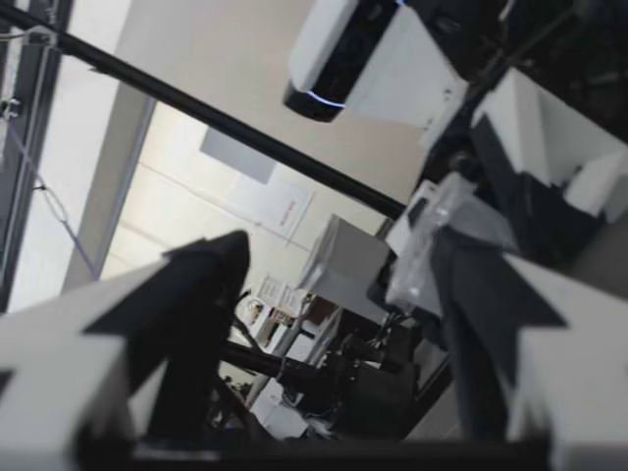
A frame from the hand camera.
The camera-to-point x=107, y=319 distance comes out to seventy-six millimetres.
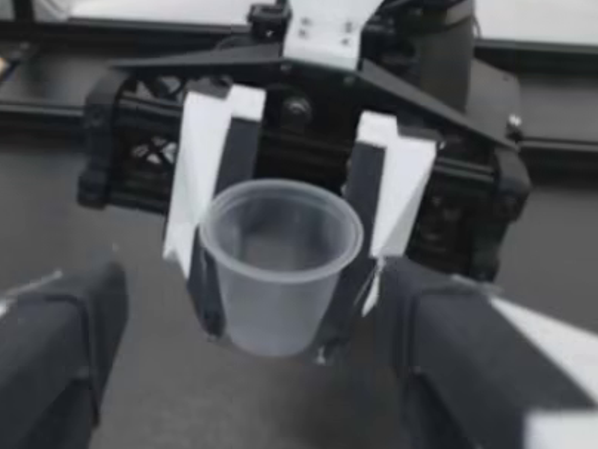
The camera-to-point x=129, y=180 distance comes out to three hundred thirteen millimetres.
